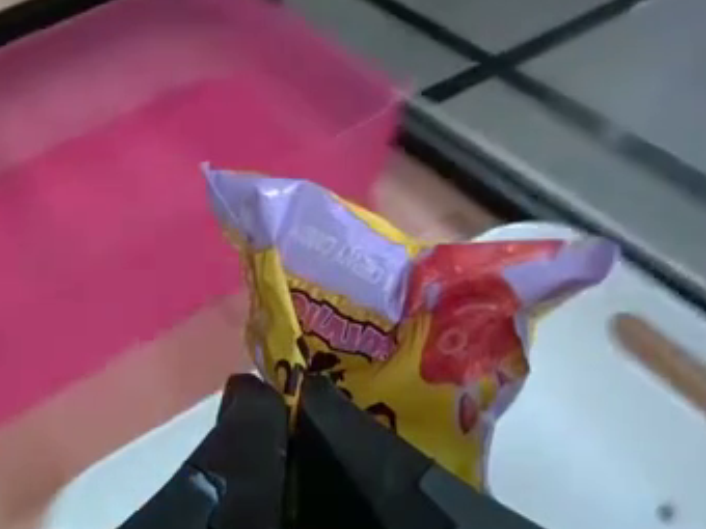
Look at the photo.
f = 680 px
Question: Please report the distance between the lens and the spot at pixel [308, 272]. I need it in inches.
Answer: 4.2 in

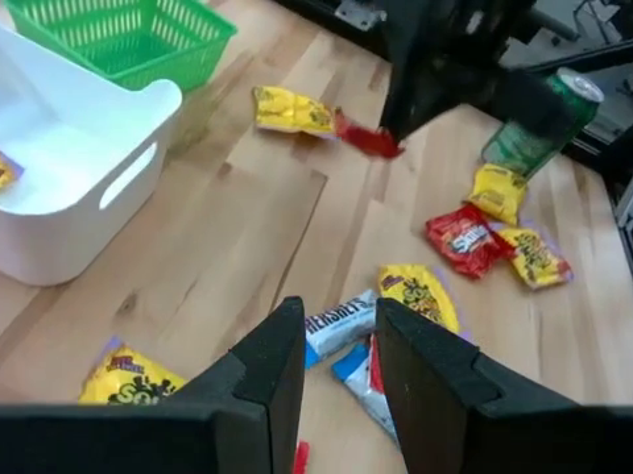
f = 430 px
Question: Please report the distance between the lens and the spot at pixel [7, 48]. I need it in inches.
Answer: 11.4 in

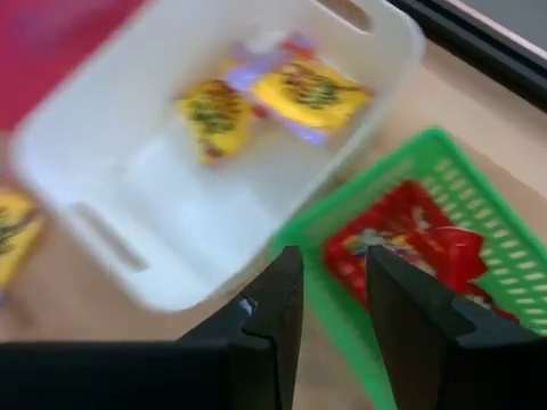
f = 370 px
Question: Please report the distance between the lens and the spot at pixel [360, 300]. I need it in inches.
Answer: 8.4 in

